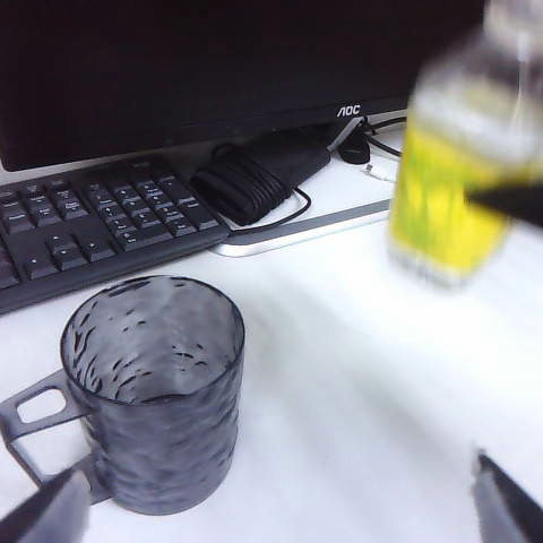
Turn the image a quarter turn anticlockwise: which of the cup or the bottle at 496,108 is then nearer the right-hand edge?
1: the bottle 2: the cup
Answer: 2
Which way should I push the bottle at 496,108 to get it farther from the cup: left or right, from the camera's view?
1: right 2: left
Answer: 1
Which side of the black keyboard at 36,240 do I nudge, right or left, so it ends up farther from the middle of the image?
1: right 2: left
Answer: 1
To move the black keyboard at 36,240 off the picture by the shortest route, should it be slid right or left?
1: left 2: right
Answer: 1
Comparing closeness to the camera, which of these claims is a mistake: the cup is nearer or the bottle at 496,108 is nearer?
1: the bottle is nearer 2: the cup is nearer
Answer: 2
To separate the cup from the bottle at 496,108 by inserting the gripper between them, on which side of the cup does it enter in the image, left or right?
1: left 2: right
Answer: 2
